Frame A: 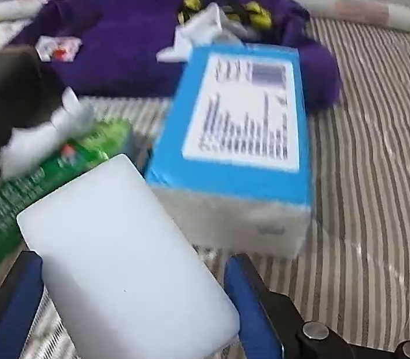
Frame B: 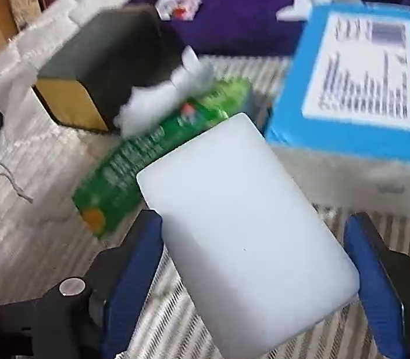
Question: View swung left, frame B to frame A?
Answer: no

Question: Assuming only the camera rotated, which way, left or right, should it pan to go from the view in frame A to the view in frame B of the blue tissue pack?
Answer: left

